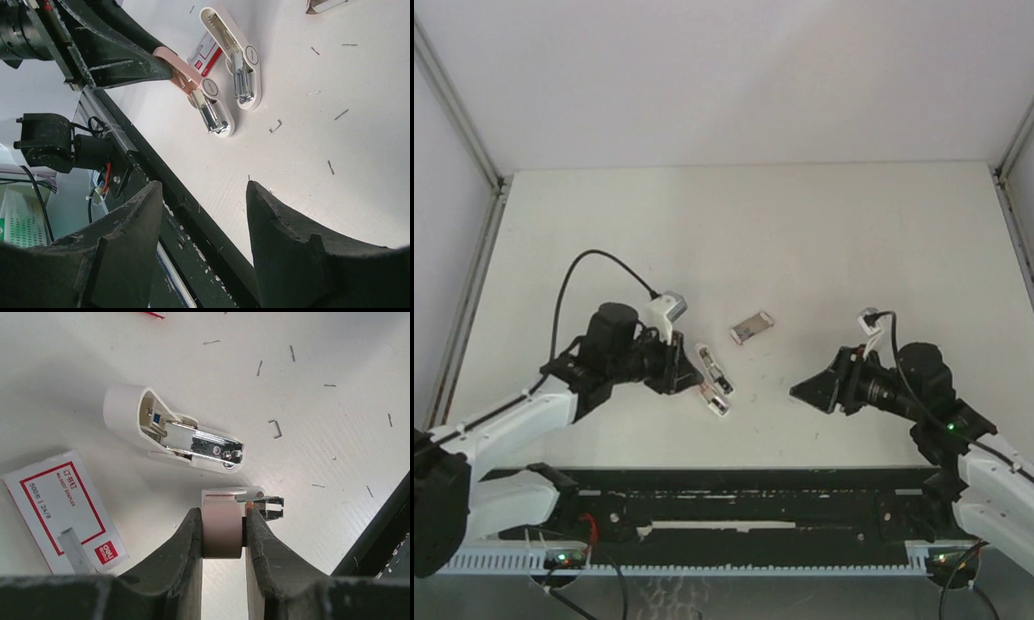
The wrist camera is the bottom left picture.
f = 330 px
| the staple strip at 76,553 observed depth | 18 cm |
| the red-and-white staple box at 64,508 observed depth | 18 cm |
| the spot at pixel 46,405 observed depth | 19 cm |
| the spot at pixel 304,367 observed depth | 26 cm |
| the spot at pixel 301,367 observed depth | 26 cm |
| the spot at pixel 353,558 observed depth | 28 cm |
